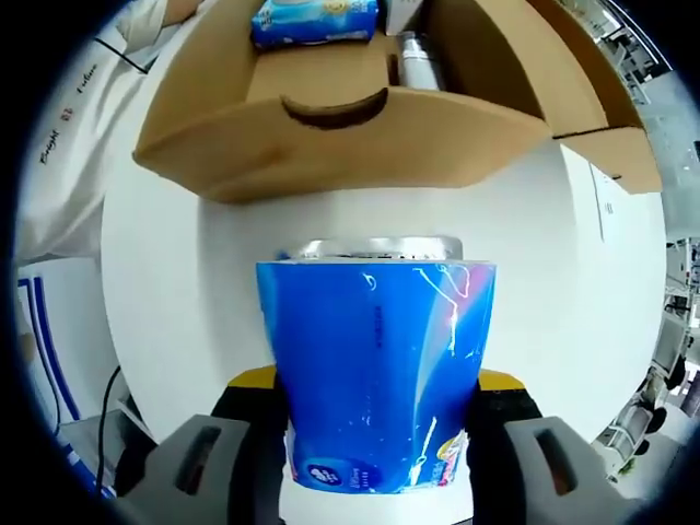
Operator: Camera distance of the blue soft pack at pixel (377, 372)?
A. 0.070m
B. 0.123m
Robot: A
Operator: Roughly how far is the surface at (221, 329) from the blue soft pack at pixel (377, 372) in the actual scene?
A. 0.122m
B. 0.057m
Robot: A
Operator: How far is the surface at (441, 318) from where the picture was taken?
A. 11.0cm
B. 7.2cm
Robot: B
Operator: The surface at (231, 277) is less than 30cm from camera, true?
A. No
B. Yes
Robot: B
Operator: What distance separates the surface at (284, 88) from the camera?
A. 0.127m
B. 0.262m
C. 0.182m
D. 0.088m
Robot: A
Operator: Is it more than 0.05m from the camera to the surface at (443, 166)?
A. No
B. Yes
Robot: B
